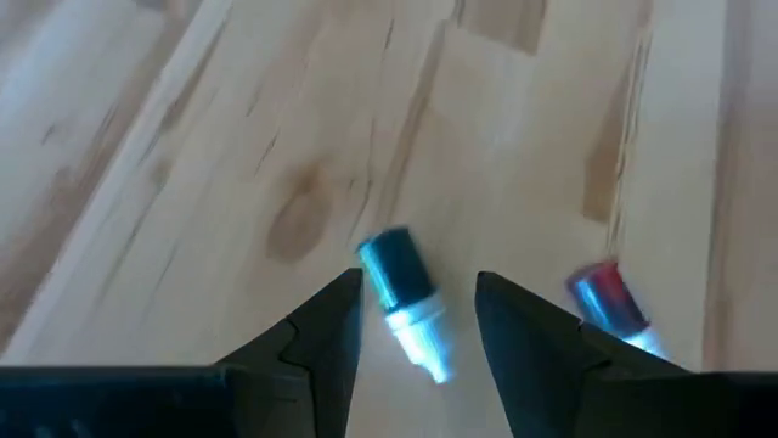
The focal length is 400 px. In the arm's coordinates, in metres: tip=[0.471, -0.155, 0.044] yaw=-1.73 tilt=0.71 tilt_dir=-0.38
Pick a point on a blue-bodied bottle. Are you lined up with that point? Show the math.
Blue-bodied bottle: pixel (401, 274)
Spot straight below the gripper: (414, 298)
Error right in the image ≈ -0.004 m
Error up in the image ≈ 0.007 m
Image right, in the arm's axes = (cos(yaw), sin(yaw)) = (cos(-1.73), sin(-1.73)) = (-0.159, -0.987)
Image up, in the arm's axes = (-sin(yaw), cos(yaw)) = (0.987, -0.159)
Move = error right × image right + error up × image up = -0.004 × (-0.159, -0.987) + 0.007 × (0.987, -0.159) = (0.008, 0.003) m
Goal = tip + move = (0.471, -0.155) + (0.008, 0.003) = (0.479, -0.152) m
Distance to move = √(0.008² + 0.003²) = 0.009 m
Lined up (within 0.02 m)? 0.009 < 0.02, so yes
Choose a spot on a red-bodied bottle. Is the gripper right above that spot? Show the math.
Red-bodied bottle: pixel (604, 296)
Spot straight below the gripper: (414, 298)
Error right in the image ≈ 0.065 m
Error up in the image ≈ 0.002 m
Image right, in the arm's axes = (cos(yaw), sin(yaw)) = (cos(-1.73), sin(-1.73)) = (-0.159, -0.987)
Image up, in the arm's axes = (-sin(yaw), cos(yaw)) = (0.987, -0.159)
Move = error right × image right + error up × image up = 0.065 × (-0.159, -0.987) + 0.002 × (0.987, -0.159) = (-0.008, -0.064) m
Goal = tip + move = (0.471, -0.155) + (-0.008, -0.064) = (0.463, -0.219) m
Distance to move = √((-0.008)² + (-0.064)²) = 0.064 m
Lined up (within 0.02 m)? 0.064 ≥ 0.02, so no
